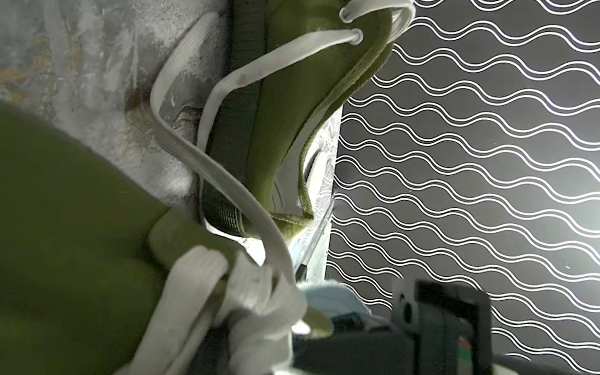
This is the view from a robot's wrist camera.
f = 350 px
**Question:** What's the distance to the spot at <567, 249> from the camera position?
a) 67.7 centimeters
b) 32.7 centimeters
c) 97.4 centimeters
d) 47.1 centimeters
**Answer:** a)

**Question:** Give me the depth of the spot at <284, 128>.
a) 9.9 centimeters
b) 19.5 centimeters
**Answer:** b)

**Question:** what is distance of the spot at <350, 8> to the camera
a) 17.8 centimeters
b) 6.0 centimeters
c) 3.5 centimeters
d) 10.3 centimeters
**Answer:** a)

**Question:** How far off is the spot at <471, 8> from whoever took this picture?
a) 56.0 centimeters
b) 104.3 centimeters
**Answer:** a)

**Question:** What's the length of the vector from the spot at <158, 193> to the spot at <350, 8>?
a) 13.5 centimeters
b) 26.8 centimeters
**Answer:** a)

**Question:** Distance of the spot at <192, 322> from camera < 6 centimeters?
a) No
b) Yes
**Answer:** a)

